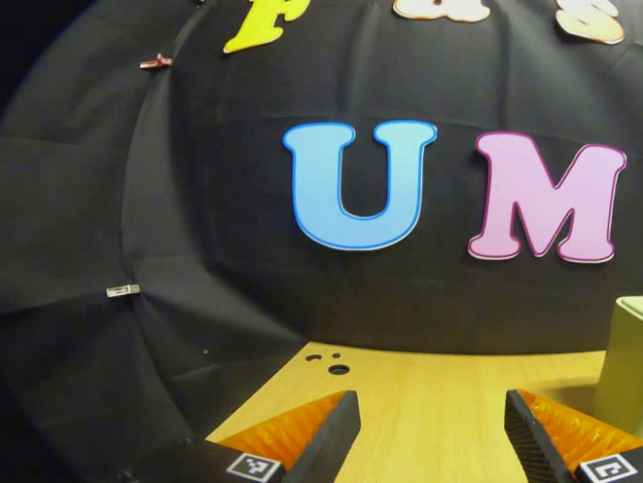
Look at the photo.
**Question:** How far into the scene is the point at (511,364), counting from the camera? (in centimetres)
**Answer:** 61.7 centimeters

**Question:** Depth-wise, the black cloth wall located at (487,308) or the point at (336,460): which comes first?
**Answer:** the point at (336,460)

**Question:** I want to know how far the point at (366,96) is from the camera. (in centimetres)
**Answer:** 64.5 centimeters

**Question:** How far away does the point at (367,215) sit from the point where this was shot? (in centimetres)
**Answer:** 68.3 centimeters

**Question:** Give me the range from the camera to the point at (264,398). (in centimetres)
**Answer:** 59.9 centimeters

